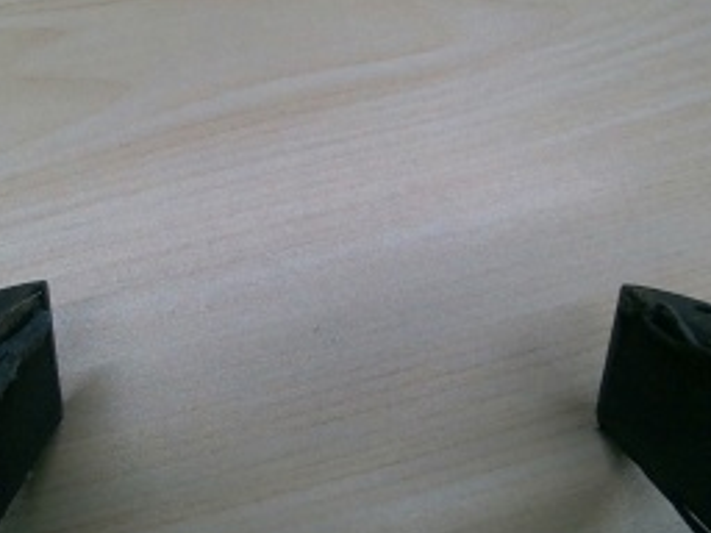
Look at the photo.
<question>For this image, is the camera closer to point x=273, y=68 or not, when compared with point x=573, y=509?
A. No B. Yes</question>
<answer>A</answer>
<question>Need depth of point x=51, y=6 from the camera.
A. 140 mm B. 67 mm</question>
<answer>A</answer>
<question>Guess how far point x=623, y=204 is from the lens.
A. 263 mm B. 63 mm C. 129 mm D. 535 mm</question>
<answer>C</answer>
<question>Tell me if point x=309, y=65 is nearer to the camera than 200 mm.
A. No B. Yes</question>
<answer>B</answer>
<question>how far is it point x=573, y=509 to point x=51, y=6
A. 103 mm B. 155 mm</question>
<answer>B</answer>
